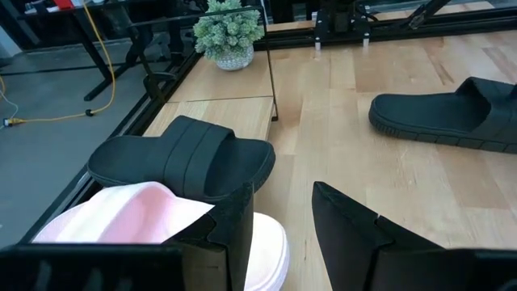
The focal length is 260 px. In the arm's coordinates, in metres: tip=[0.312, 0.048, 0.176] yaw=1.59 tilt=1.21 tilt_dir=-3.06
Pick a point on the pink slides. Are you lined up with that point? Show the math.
Pink slides: at (129, 214)
Where the gripper would land if lowered vertically: below the image
Offset right in the image ≈ -0.146 m
Offset up in the image ≈ 0.068 m
Image right, in the arm's axes = (cos(yaw), sin(yaw)) = (cos(1.59), sin(1.59)) = (-0.019, 1.000)
Image up, in the arm's axes = (-sin(yaw), cos(yaw)) = (-1.000, -0.019)
Move = offset right × image right + offset up × image up = -0.146 × (-0.019, 1.000) + 0.068 × (-1.000, -0.019) = (-0.065, -0.147) m
Target = tip + move = (0.312, 0.048) + (-0.065, -0.147) = (0.247, -0.099) m
Length of the move = √((-0.065)² + (-0.147)²) = 0.161 m
Lined up (within 0.02 m)? 0.161 ≥ 0.02, so no
